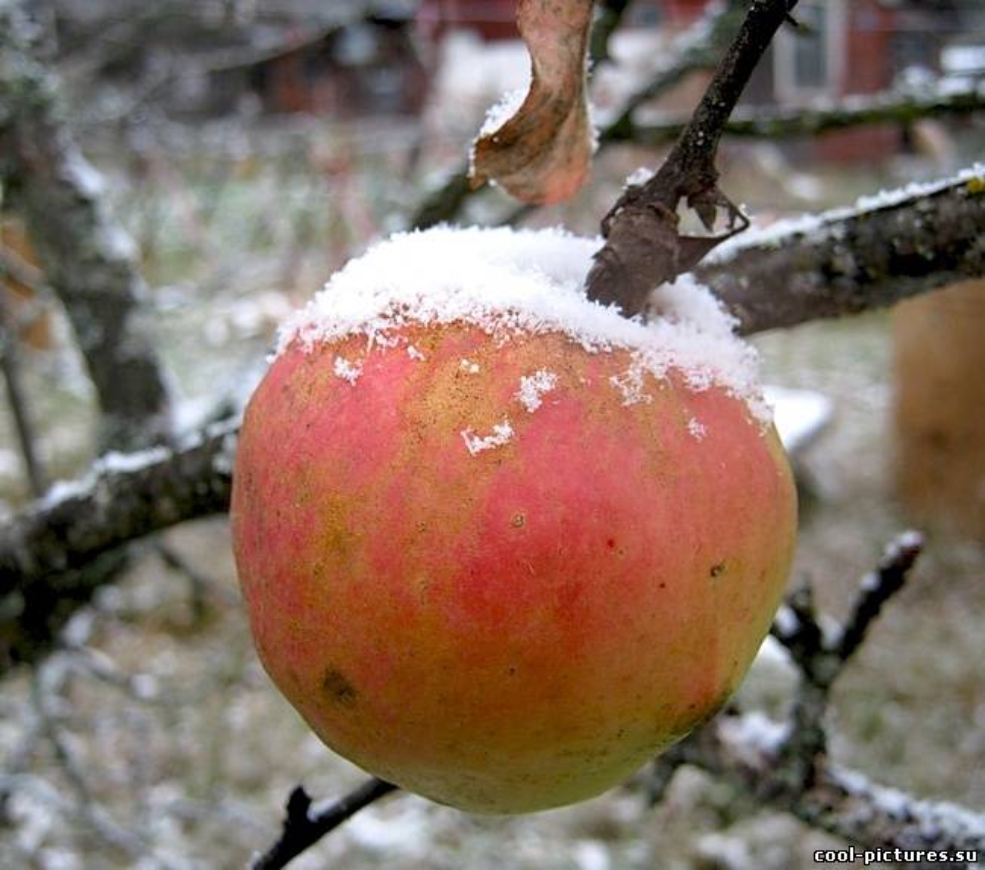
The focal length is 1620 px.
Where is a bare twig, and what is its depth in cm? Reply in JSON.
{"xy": [878, 591], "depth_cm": 25.6}
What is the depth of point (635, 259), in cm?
18.6
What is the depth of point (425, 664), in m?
0.17
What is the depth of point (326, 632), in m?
0.18
